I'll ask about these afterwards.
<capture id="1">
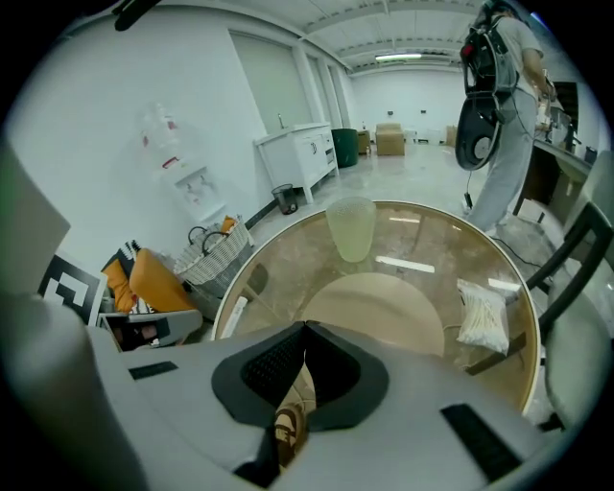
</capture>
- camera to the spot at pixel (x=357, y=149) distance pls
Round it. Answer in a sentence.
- The spot at pixel (x=357, y=149) sits about 2.2 meters away.
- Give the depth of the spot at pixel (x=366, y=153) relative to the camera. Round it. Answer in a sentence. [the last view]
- It's about 2.8 meters away.
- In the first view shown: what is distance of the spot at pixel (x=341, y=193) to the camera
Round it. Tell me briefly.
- Maybe 1.6 meters.
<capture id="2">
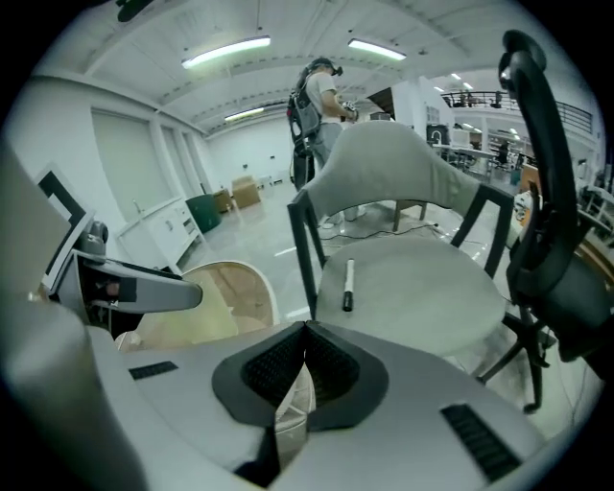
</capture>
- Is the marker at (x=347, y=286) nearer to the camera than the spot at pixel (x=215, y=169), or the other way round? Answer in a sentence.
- The marker at (x=347, y=286) is nearer the lens.
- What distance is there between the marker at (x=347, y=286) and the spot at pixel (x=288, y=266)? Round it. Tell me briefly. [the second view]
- roughly 0.9 meters
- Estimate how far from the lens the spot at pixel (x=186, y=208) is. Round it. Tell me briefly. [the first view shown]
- Somewhere near 0.7 meters.
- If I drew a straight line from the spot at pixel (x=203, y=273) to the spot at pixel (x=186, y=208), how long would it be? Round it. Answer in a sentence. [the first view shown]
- I get 0.5 meters.
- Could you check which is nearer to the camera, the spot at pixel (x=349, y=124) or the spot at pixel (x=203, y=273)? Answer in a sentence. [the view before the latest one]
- The spot at pixel (x=203, y=273) is closer.
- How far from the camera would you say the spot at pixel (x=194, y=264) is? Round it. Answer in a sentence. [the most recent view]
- It's 1.5 meters away.
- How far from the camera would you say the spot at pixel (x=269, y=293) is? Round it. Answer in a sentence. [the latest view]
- It's 0.3 meters away.
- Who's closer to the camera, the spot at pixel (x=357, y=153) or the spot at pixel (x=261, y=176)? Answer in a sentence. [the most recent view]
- The spot at pixel (x=357, y=153) sits closer.
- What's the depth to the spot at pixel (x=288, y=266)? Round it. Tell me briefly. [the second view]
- 1.1 meters from the camera.
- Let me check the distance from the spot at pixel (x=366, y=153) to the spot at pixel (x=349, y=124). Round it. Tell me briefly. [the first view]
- Looks like 1.5 meters.
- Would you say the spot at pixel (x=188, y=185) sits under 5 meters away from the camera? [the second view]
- Yes
